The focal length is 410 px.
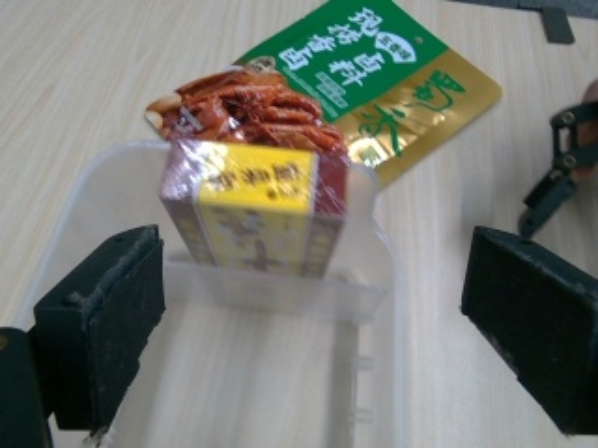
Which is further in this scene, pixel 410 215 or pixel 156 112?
pixel 156 112

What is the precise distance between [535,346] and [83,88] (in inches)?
13.25

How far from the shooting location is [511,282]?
8.3 centimetres

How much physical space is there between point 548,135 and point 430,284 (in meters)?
0.159

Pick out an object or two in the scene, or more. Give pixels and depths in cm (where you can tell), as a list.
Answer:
- black linkage [580, 155]: 21.3 cm
- clear plastic tub [256, 372]

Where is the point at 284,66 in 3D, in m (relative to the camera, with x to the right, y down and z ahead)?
(-0.011, -0.122, 0.314)

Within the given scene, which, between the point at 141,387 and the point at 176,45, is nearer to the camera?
the point at 141,387

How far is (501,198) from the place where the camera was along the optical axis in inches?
11.04

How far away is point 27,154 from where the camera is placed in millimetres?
276

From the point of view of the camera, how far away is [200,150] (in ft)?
0.434

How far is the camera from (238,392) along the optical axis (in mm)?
213

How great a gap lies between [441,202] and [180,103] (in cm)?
19.8

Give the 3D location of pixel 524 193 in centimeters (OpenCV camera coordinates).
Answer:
(15.3, -2.1, 28.4)

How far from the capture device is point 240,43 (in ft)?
1.102

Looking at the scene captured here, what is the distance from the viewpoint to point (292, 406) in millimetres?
212

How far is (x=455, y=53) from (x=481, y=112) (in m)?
0.060

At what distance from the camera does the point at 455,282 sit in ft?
0.823
